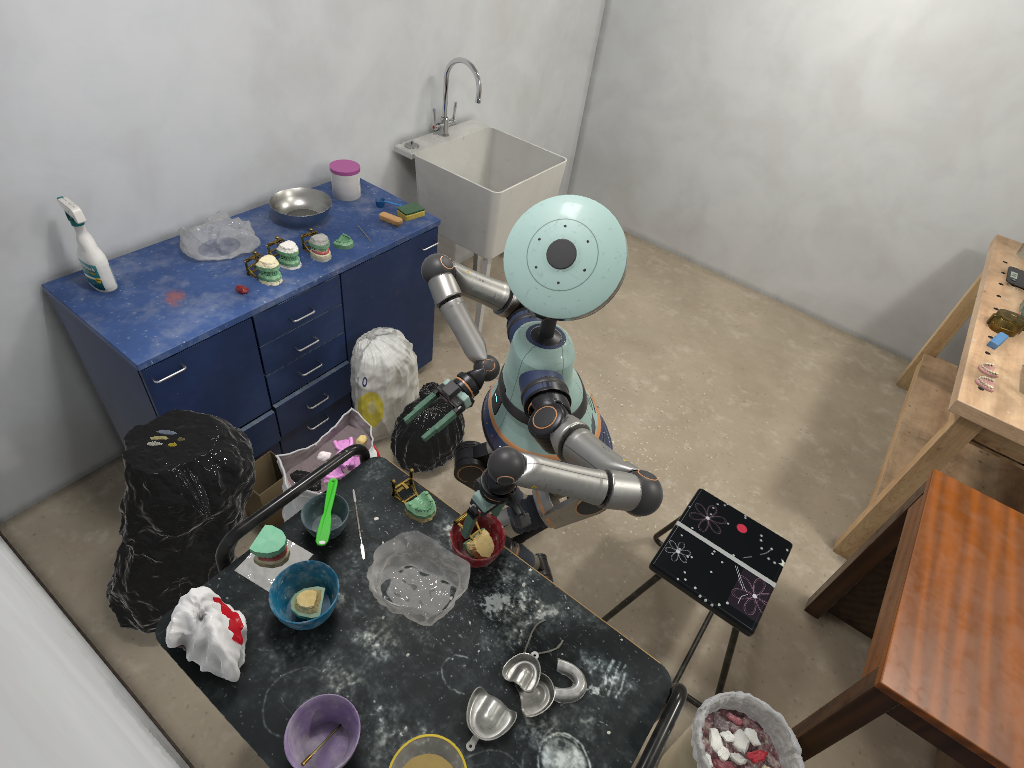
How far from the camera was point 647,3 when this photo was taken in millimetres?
3339

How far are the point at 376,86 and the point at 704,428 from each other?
210.2 cm

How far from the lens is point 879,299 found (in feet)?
11.107

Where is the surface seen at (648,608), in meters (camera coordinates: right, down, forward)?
(0.492, 0.810, 2.135)

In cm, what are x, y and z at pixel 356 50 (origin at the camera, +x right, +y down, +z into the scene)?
(-59.7, -128.0, 227.0)

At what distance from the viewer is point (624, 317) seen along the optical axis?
11.199 feet

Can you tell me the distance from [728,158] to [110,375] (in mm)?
3291

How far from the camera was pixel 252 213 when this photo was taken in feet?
7.274

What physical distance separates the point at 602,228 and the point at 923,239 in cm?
270.5

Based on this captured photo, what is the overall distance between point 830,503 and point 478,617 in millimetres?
2020

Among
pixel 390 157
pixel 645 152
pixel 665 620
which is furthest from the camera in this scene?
pixel 645 152

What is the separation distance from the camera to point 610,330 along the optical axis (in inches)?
130.19

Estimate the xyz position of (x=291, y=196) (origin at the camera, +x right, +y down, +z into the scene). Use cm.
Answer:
(-84.2, -71.6, 225.8)

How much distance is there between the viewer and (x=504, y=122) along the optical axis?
10.693ft

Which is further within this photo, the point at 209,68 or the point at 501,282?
the point at 209,68

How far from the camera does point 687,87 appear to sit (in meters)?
3.435

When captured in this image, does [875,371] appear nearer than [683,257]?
Yes

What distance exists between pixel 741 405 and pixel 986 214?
1500mm

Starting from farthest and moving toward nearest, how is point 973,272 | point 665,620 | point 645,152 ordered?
point 645,152 > point 973,272 > point 665,620

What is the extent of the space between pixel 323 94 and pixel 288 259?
739mm

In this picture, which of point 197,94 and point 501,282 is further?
point 197,94

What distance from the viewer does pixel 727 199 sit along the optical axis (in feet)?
11.873

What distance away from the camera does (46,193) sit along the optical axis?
1.681 metres
